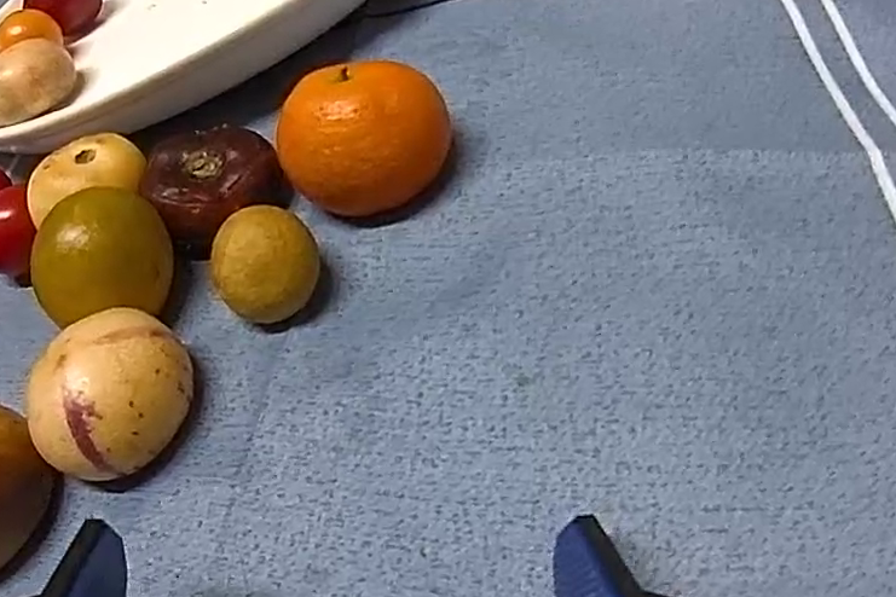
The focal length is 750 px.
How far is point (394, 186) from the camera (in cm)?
17.6
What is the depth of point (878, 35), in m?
0.160
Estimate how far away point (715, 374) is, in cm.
12.8
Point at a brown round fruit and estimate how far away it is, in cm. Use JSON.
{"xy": [203, 174], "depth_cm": 19.9}
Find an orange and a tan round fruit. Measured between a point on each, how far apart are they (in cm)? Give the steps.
Orange: at (364, 137), depth: about 17.0 cm
Tan round fruit: at (109, 393), depth: about 15.1 cm
Difference in the image plane: about 8.0 cm
Depth difference = 17.0 - 15.1 = 1.9 cm
Distance = sqrt(difference in the image plane^2 + depth difference^2) = sqrt(8.0^2 + 1.9^2) = 8.2 cm
